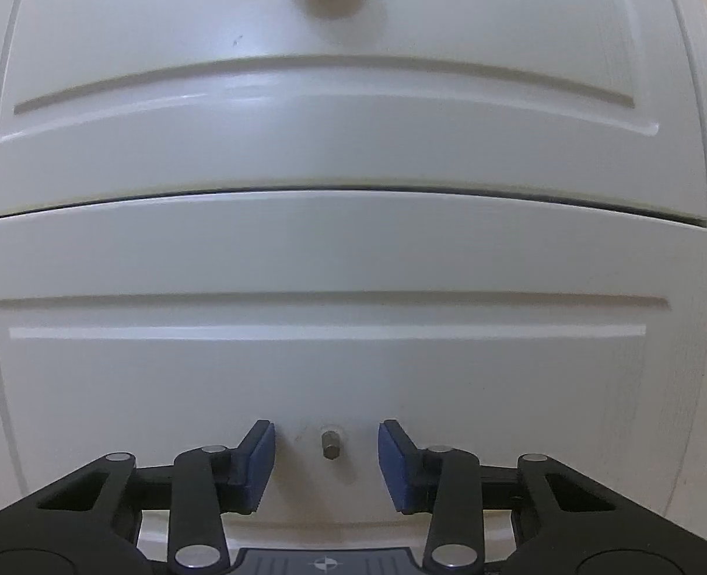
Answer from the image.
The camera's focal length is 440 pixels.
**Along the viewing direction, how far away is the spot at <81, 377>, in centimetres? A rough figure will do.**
That's 16 centimetres.

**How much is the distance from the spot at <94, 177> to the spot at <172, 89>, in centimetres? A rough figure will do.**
My estimate is 5 centimetres.

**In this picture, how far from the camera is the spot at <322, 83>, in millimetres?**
About 158 millimetres.

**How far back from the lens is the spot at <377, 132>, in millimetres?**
I'd say 160 millimetres.

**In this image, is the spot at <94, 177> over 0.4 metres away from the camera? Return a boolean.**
false

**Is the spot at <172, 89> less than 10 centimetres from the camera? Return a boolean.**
false

